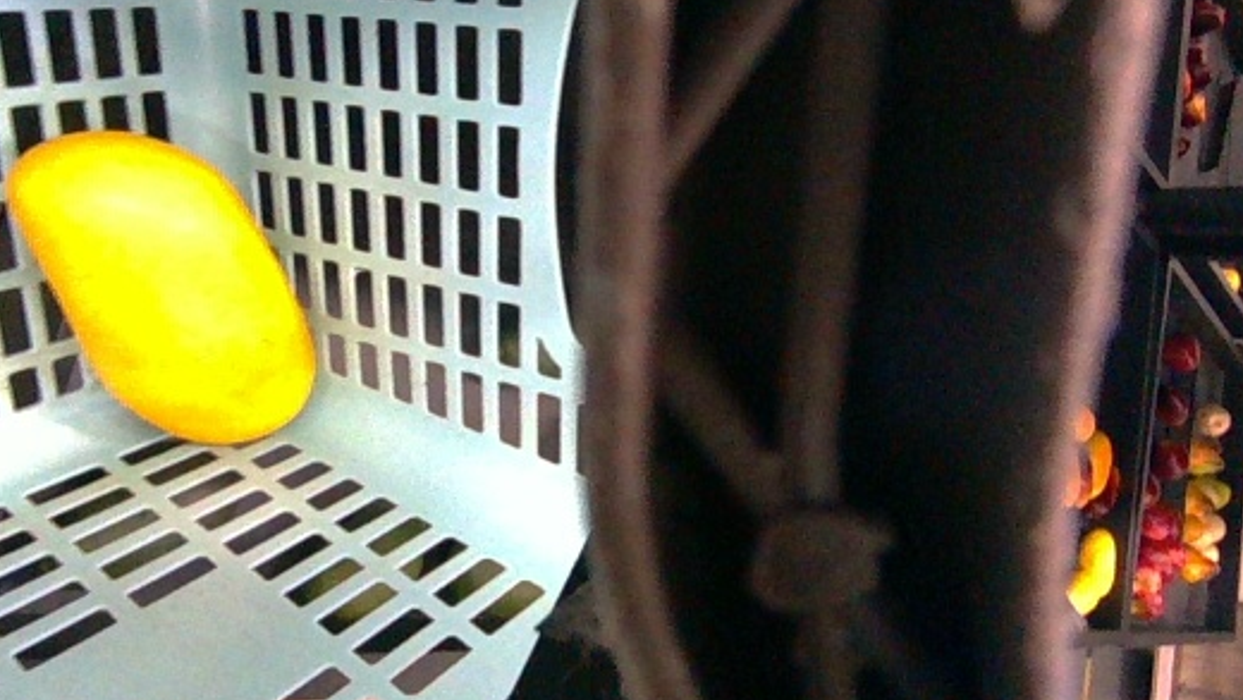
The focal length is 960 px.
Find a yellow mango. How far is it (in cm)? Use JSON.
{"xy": [163, 287], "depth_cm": 25.7}
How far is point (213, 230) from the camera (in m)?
0.27
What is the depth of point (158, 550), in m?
0.26
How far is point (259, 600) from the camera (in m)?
0.26
